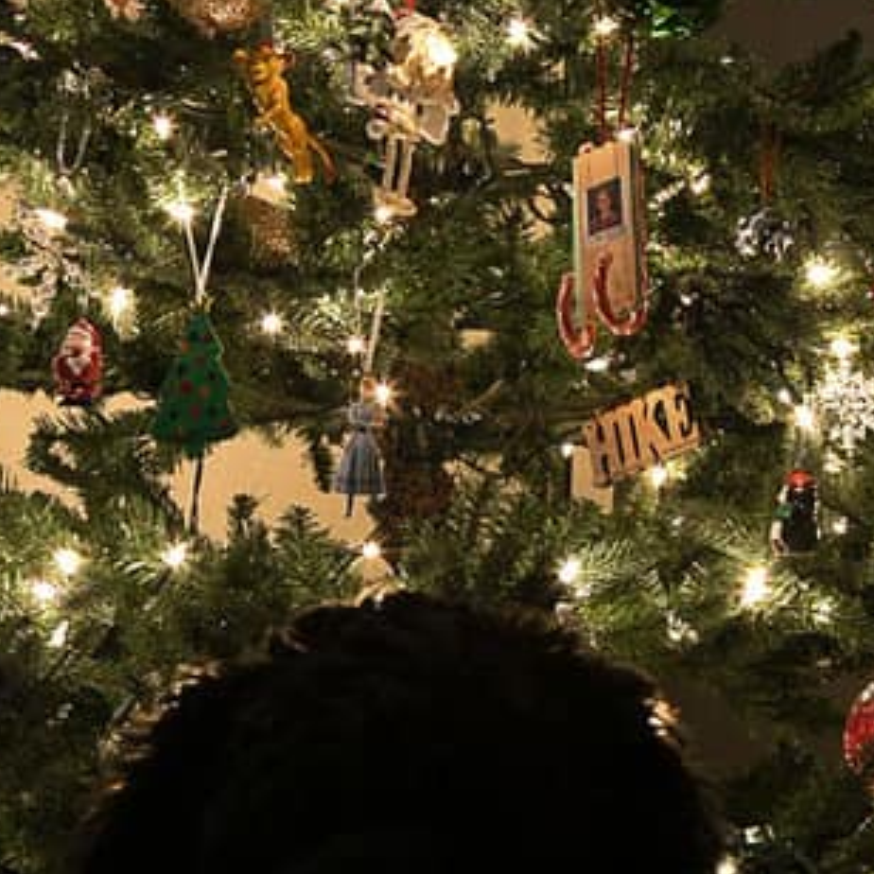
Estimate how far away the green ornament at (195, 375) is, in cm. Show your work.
Edges: (187, 316), (207, 454)
Physical size ≈ 12.6 cm
Apparent size = √((207 − 187)² + (454 − 316)²) = 139 px
Focal length ≈ 3420 px
Depth = focal length × physical size ÷ apparent size = 3420 × 12.6 ÷ 139 = 310.0 cm
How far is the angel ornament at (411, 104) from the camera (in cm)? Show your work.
Edges: (401, 13), (407, 218)
Physical size ≈ 19.2 cm
Apparent size = √((407 − 401)² + (218 − 13)²) = 205 px
Depth = focal length × physical size ÷ apparent size = 3420 × 19.2 ÷ 205 = 320.3 cm
